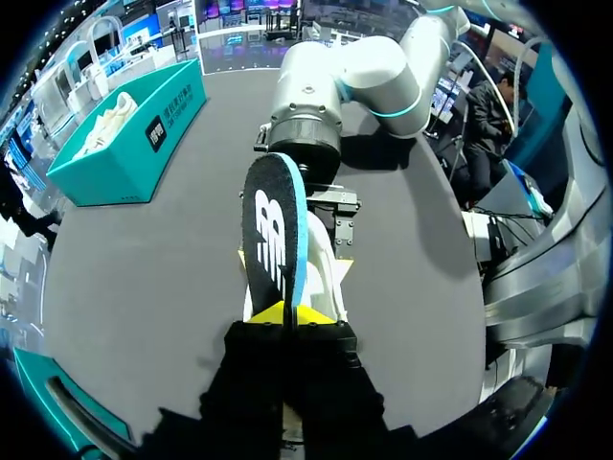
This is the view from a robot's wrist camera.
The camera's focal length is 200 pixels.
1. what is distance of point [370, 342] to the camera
0.217 meters
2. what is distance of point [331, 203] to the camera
0.213 meters
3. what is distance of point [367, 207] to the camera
0.311 meters
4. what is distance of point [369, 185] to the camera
0.333 meters
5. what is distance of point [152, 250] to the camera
0.251 meters
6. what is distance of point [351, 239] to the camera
0.213 meters
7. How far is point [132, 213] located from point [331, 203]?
0.344 meters
